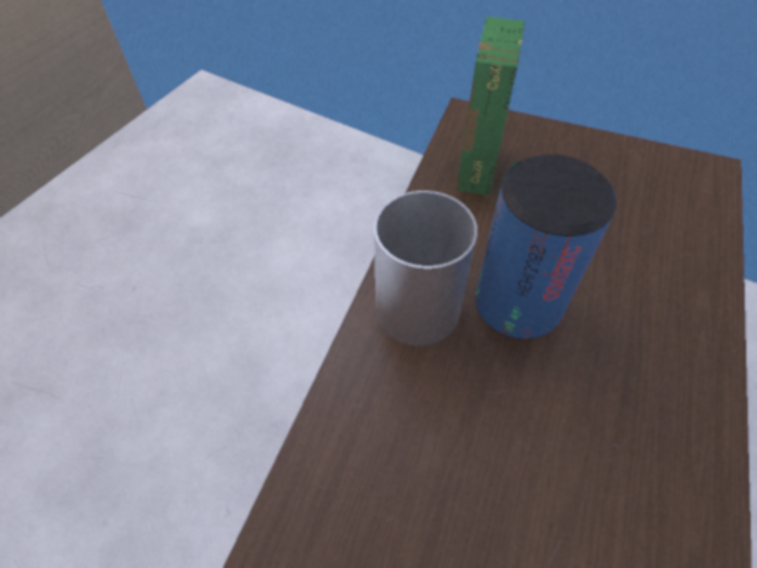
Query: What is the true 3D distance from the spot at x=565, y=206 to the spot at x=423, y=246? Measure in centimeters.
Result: About 11.9 cm.
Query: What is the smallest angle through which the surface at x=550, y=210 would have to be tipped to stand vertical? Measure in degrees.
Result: About 90 deg.
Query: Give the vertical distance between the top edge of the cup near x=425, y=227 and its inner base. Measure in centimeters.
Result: About 8.7 cm.
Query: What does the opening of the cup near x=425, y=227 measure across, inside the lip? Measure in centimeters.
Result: About 6.1 cm.
